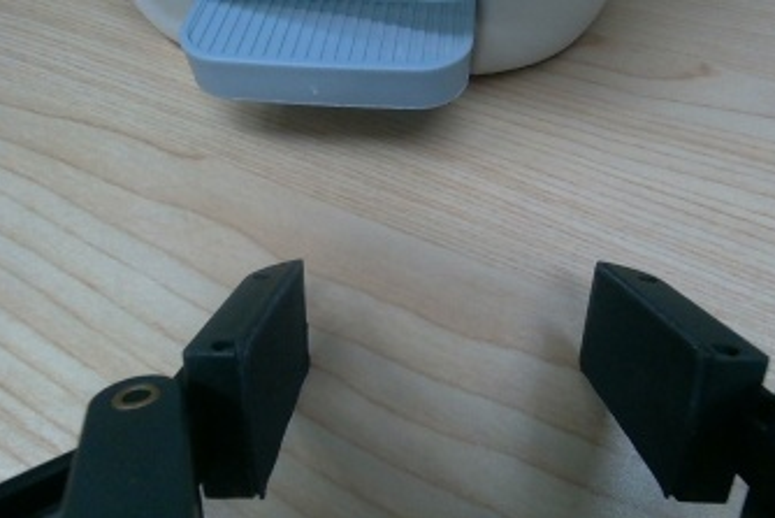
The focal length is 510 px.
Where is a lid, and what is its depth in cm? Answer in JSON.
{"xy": [330, 52], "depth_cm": 10.9}
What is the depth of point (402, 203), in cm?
13.1
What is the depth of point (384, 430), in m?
0.103
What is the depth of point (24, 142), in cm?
14.2
